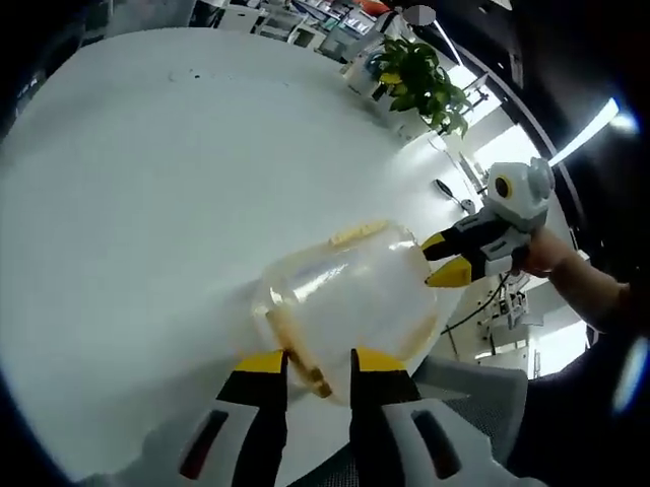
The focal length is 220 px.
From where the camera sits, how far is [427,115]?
47.8 cm

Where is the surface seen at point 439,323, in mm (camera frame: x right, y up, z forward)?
(203, -127, 322)

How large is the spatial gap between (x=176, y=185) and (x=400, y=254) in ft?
0.772

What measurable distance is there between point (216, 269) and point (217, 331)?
0.054m

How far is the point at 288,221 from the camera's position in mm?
236

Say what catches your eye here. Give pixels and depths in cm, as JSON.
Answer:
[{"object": "yellow latch", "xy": [303, 357], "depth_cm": 11.5}, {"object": "white table", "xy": [152, 183], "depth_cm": 16.1}]

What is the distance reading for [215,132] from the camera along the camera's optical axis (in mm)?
227

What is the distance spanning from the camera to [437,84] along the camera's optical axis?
40.0 cm

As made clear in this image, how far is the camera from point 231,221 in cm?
19.7

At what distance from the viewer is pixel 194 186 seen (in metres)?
0.187

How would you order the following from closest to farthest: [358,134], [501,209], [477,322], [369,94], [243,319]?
[243,319] < [501,209] < [358,134] < [369,94] < [477,322]

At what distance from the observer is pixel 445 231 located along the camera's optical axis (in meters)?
0.233

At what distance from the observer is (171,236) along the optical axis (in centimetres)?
15.8

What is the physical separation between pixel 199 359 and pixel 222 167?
0.199 metres

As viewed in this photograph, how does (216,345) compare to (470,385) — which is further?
(470,385)

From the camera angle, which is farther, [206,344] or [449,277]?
[449,277]

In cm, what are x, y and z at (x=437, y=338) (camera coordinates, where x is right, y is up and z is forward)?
(19.2, -14.8, 30.5)

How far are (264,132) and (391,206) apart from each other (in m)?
0.252
